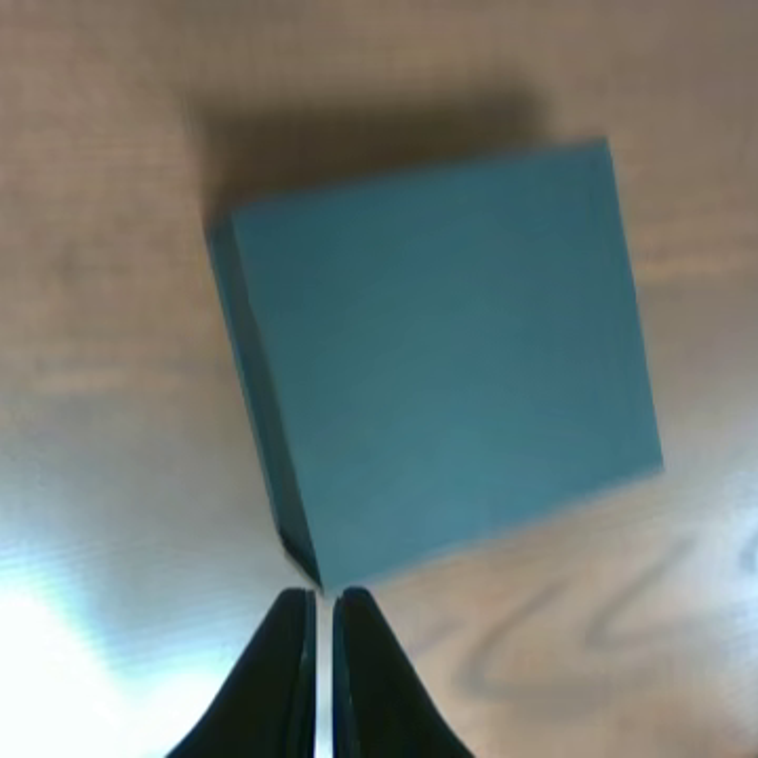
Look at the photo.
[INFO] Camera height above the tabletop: 15 inches
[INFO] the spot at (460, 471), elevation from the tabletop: 3 inches
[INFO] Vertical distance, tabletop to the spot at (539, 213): 3 inches
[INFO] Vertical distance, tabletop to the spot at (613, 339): 3 inches
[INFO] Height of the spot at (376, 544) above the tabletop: 3 inches
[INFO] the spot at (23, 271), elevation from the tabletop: 0 inches
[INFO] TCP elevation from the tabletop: 11 inches
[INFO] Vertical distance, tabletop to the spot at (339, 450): 3 inches
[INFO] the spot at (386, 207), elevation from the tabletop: 3 inches
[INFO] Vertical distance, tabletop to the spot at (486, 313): 3 inches
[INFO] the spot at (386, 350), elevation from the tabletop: 3 inches
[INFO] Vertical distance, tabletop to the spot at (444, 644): 0 inches
